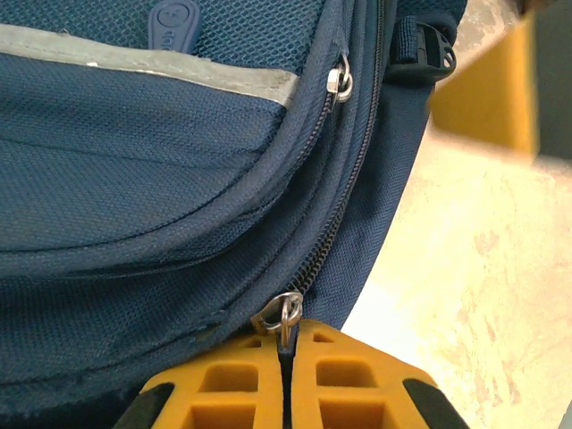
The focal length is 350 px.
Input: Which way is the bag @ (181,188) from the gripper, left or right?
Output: The bag @ (181,188)? left.
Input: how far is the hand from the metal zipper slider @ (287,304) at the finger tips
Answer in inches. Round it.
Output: Around 1 inch, I'd say.
